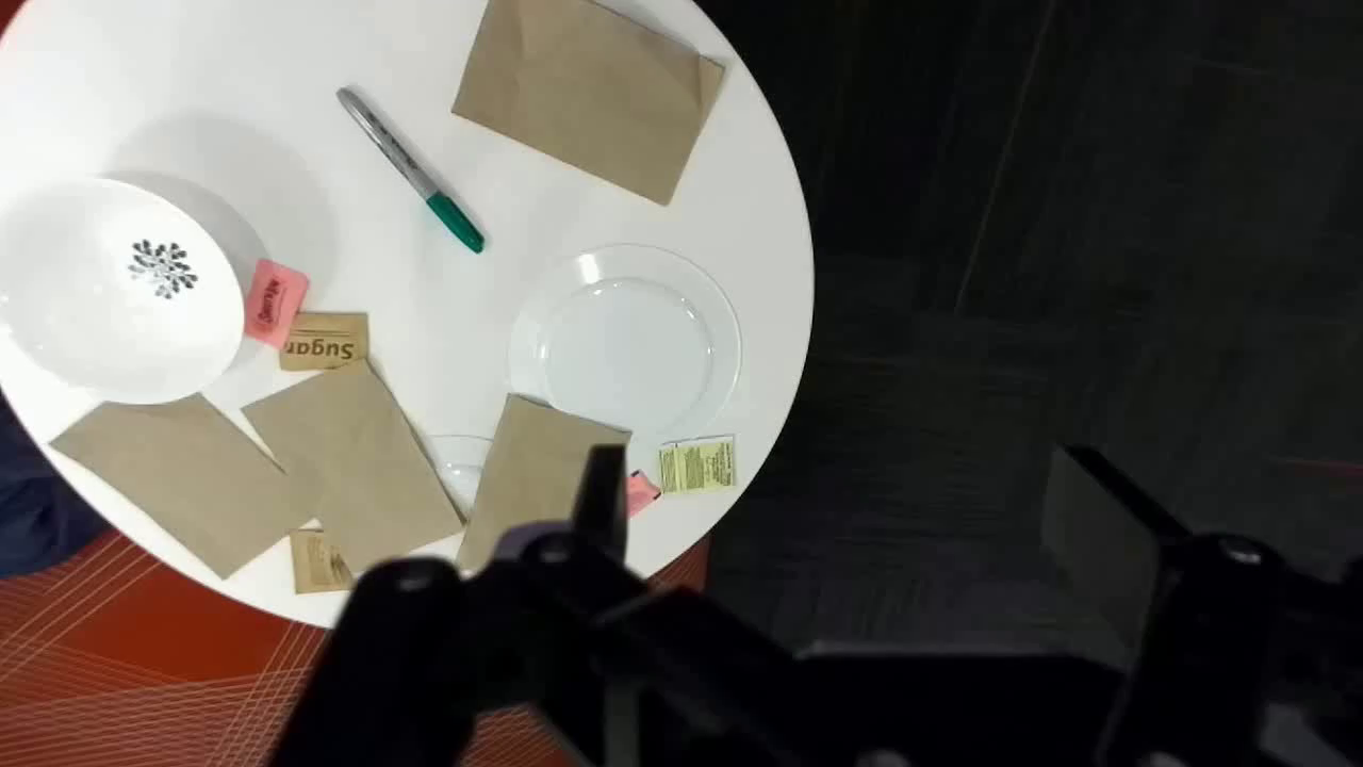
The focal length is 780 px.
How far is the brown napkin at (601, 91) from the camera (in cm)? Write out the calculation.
Real size ≈ 16.2 cm
Opposite edges: (477, 37), (698, 134)
Size in pixels = √((698 - 477)² + (134 - 37)²) = 241 px
Distance = focal length · real size / size in pixels = 780 · 16.2 / 241 = 52.4 cm
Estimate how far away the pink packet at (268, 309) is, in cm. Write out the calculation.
Real size ≈ 5.7 cm
Opposite edges: (258, 338), (285, 267)
Size in pixels = √((285 - 258)² + (338 - 267)²) = 76 px
Distance = focal length · real size / size in pixels = 780 · 5.7 / 76 = 58.5 cm
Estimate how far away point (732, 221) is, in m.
0.601
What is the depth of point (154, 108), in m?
0.511
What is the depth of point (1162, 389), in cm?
168.5
